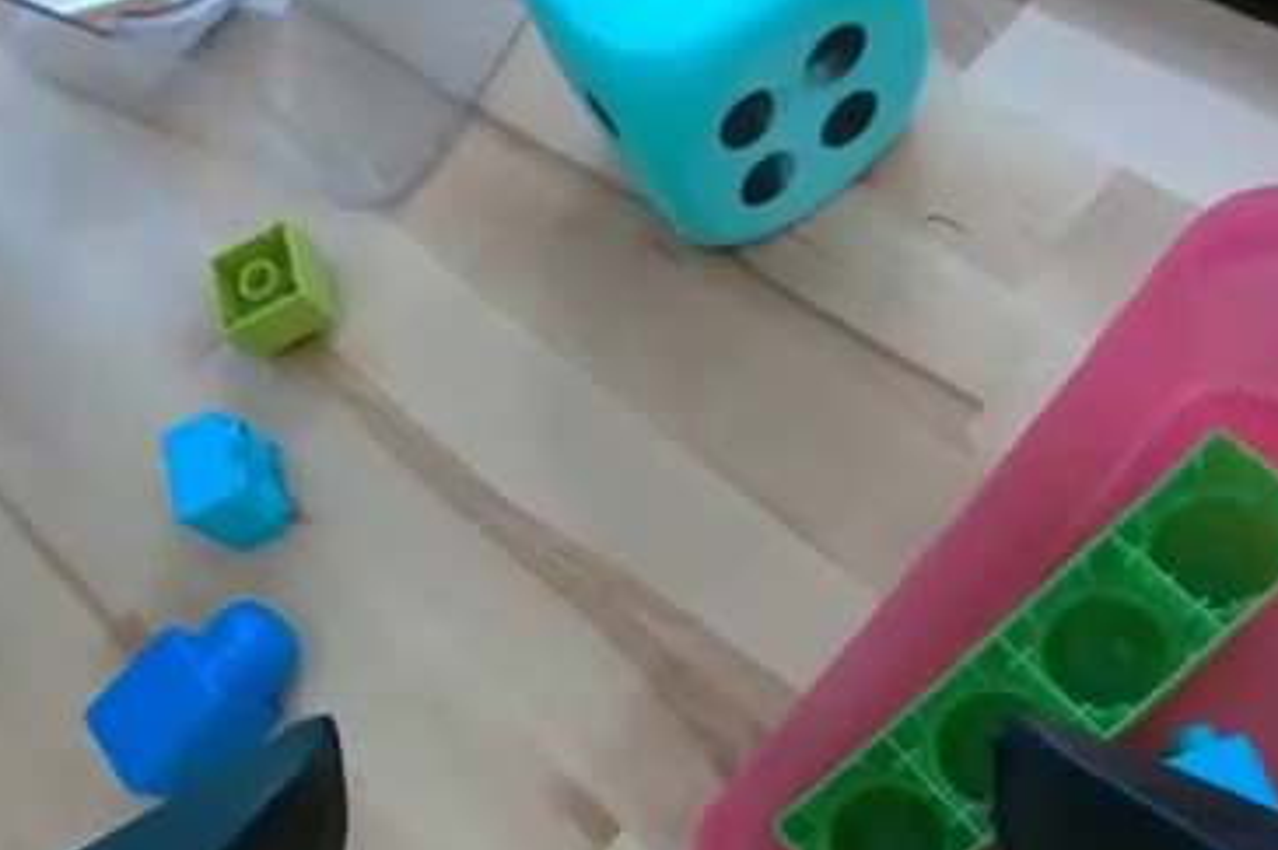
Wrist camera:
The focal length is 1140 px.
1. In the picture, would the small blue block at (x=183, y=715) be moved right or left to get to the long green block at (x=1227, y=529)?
right
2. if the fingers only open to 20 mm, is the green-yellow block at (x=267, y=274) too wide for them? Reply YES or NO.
YES
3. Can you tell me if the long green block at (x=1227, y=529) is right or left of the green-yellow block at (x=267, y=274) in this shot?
right
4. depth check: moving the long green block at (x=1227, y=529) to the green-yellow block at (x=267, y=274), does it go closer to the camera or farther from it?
farther
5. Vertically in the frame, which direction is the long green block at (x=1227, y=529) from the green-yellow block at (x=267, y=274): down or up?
down
